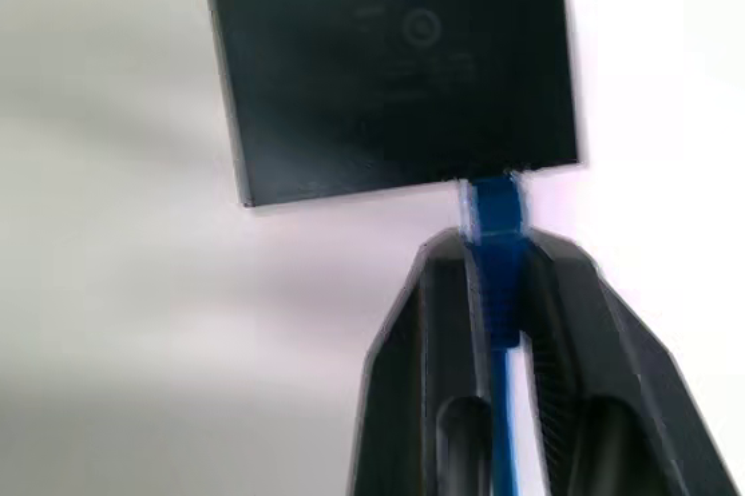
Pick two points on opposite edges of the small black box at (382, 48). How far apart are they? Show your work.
Actual span ≈ 5.2 cm
Edges: (219, 65), (566, 31)
Span in pixels = √((566 − 219)² + (65 − 31)²) = 349 px
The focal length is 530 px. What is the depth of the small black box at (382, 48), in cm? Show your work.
Distance from the camera = focal length × actual span ÷ span in pixels = 530 × 5.2 ÷ 349 = 7.9 cm
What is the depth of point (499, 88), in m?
0.08
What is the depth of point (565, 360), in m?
0.06
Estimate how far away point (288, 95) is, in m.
0.08
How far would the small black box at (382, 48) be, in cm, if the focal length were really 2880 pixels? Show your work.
Distance from the camera = focal length × actual span ÷ span in pixels = 2880 × 5.2 ÷ 349 = 42.9 cm
